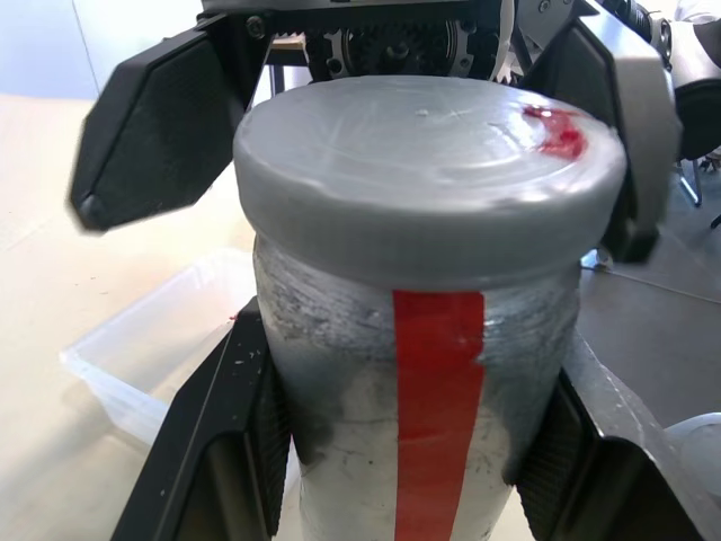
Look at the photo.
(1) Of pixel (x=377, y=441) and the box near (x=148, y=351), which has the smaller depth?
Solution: pixel (x=377, y=441)
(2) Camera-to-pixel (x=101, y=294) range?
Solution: ~290 millimeters
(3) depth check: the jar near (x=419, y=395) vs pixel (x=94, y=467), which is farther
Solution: pixel (x=94, y=467)
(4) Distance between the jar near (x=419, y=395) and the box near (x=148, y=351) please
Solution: ~228 millimeters
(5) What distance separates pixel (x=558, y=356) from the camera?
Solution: ~61 millimeters
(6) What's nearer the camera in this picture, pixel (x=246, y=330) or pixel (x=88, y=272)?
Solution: pixel (x=246, y=330)
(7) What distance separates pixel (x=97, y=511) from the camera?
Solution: ~180 millimeters
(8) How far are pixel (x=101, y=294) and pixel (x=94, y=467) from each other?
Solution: ~129 millimeters
